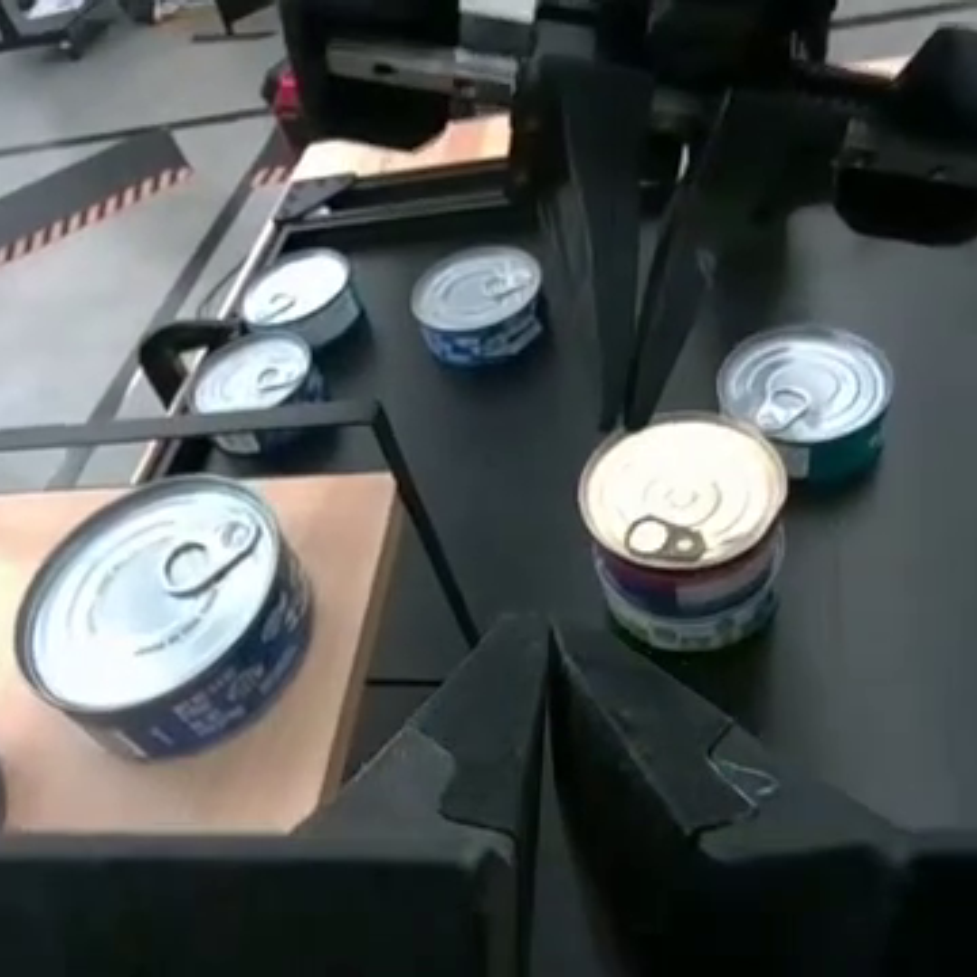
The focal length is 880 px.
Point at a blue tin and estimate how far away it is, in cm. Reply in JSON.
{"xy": [164, 628], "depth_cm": 25.4}
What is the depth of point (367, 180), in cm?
74.2
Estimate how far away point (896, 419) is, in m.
0.463
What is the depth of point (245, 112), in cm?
300.2
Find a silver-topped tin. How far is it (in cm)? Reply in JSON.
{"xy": [259, 375], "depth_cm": 56.9}
